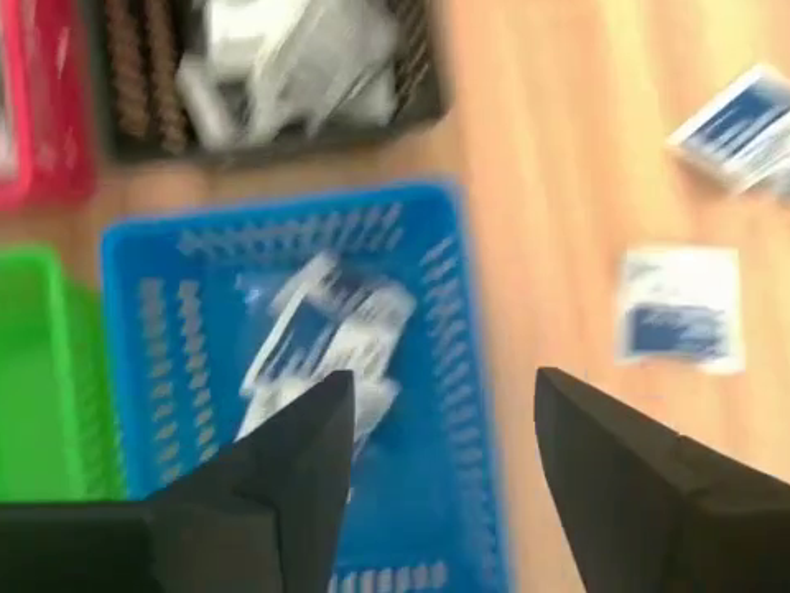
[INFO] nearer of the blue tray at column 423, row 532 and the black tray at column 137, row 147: the black tray
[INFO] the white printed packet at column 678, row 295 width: 5 centimeters
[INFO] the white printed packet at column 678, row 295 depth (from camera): 22 centimeters
